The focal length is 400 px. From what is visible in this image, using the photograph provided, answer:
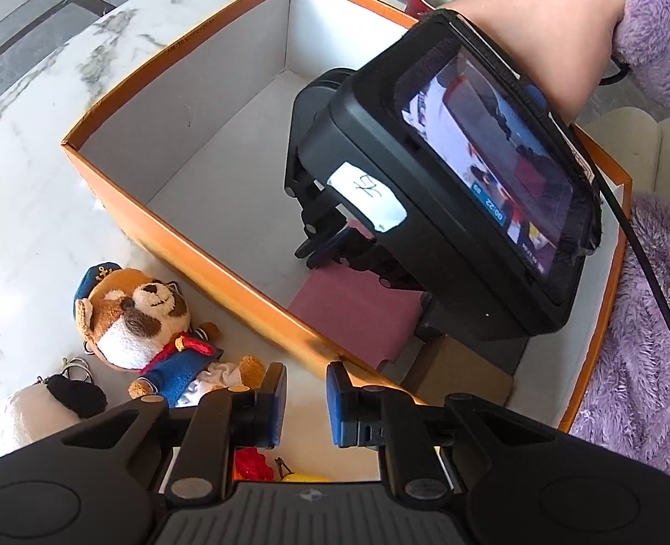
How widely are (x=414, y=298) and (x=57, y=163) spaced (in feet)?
1.005

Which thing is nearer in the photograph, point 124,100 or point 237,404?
point 237,404

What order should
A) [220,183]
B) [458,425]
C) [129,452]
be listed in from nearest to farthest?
[129,452]
[458,425]
[220,183]

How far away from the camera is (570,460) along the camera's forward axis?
0.201 feet

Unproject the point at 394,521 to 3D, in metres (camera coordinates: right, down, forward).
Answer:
(0.010, 0.038, 0.052)

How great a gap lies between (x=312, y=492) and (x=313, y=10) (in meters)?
0.296

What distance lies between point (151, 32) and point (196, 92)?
18.6cm

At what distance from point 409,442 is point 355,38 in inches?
10.69

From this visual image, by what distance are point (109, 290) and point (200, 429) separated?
156mm

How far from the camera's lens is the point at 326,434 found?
0.243 metres

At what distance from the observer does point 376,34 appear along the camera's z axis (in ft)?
0.797

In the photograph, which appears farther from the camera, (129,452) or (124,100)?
(124,100)

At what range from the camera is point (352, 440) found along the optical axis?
104mm

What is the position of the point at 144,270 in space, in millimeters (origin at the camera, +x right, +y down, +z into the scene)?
(-131, -1, 255)

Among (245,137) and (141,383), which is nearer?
(141,383)

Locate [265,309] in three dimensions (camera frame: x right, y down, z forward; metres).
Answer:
(-0.028, 0.015, 0.158)

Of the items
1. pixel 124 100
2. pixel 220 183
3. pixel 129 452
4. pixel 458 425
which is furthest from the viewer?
pixel 220 183

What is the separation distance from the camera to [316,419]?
0.245m

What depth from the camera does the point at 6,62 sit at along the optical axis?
74.8cm

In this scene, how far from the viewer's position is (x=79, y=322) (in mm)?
182

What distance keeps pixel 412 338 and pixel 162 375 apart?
0.157 meters

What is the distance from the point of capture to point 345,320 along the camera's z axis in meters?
0.247

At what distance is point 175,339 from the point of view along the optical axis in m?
0.206
